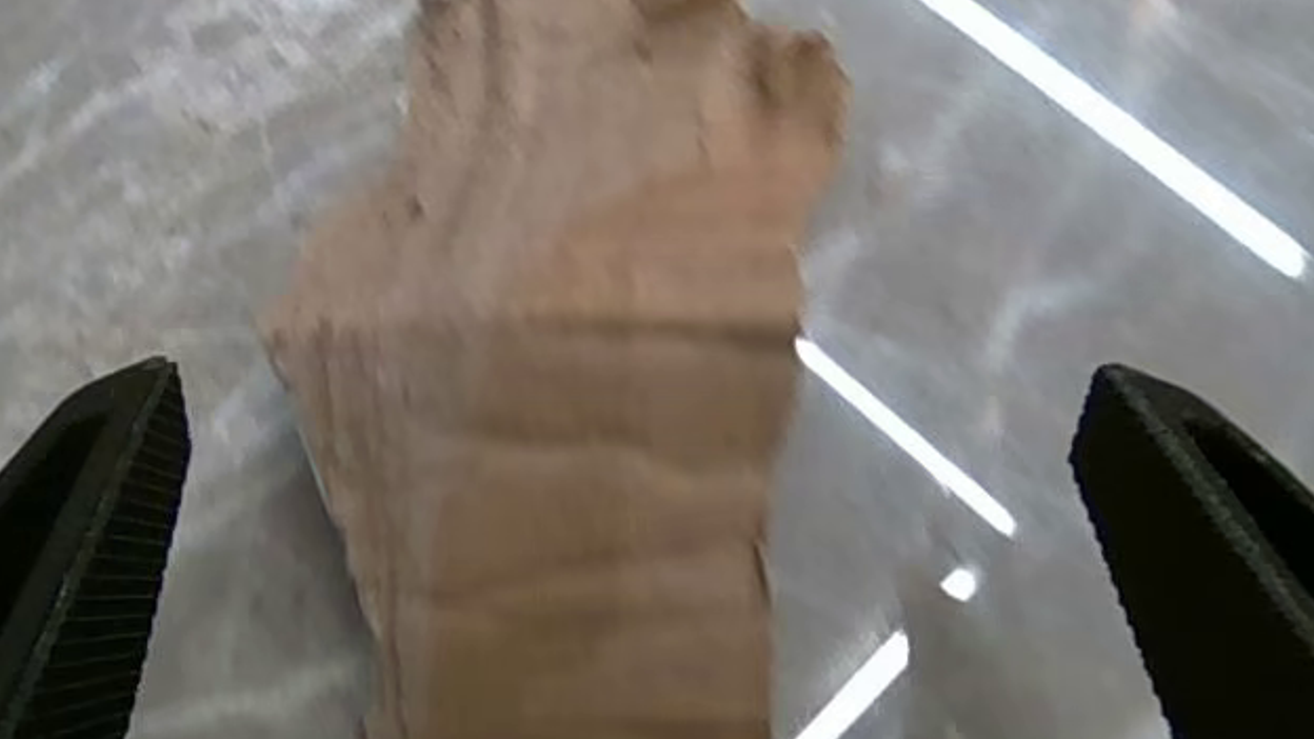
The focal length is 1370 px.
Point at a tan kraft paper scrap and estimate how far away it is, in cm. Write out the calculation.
Pixel: (573, 407)
Edges: (273, 362), (790, 417)
Apparent size = √((790 - 273)² + (417 - 362)²) = 520 px
Physical size ≈ 5.2 cm
Distance = focal length × physical size / apparent size = 1370 × 5.2 / 520 = 13.7 cm
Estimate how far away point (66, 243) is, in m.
0.17
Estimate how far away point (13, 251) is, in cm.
16.9
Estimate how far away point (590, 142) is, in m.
0.15
